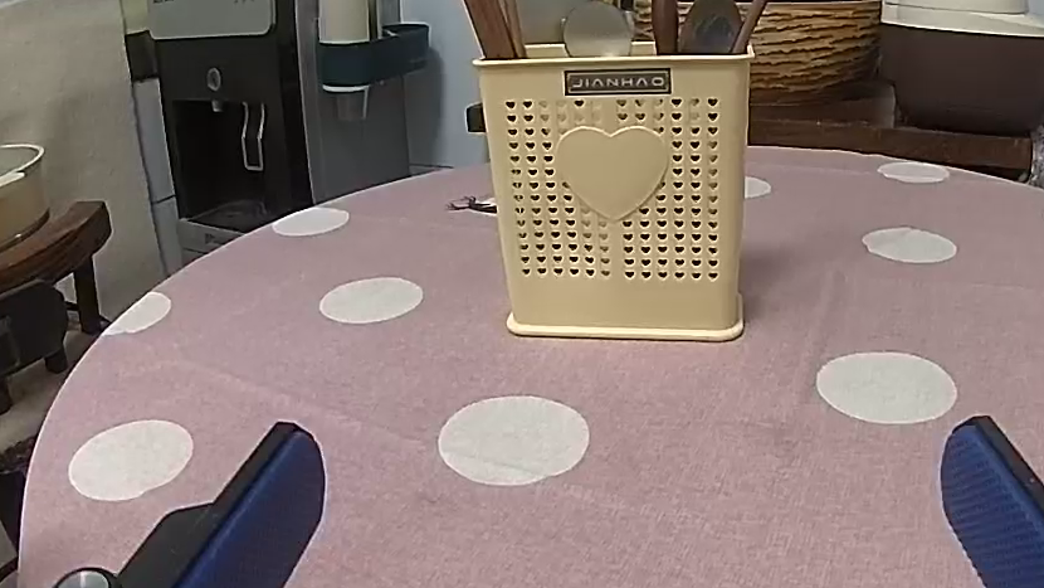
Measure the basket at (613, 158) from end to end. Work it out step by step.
Physical span ~ 12.9 cm
Opposite edges: (495, 186), (742, 193)
Span in the image = sqrt((742 - 495)**2 + (193 - 186)**2) = 247 px
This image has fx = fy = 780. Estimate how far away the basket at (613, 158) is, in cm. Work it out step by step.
Distance from the camera = focal length * physical span / span in the image = 780 * 12.9 / 247 = 40.7 cm
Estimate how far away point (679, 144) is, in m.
0.388
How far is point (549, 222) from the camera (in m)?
0.408
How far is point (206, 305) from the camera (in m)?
0.470
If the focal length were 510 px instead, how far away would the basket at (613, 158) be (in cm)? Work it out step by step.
Distance from the camera = focal length * physical span / span in the image = 510 * 12.9 / 247 = 26.6 cm
